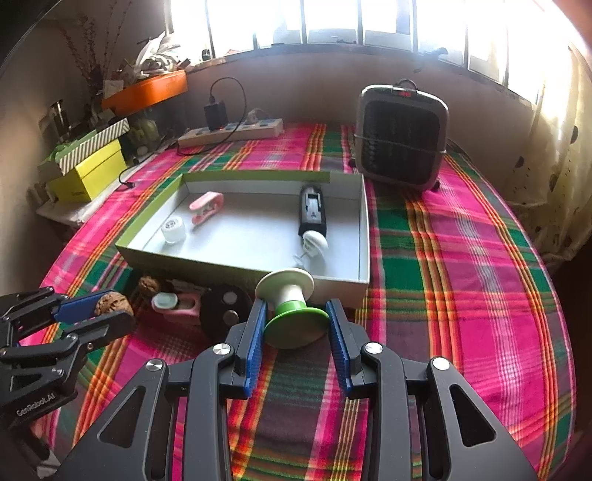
closer: the surface at 424,105 or the surface at 366,165 ... the surface at 424,105
more distant of the surface at 413,224 / the surface at 181,274 ... the surface at 413,224
the surface at 333,125 depth value ... 50 cm
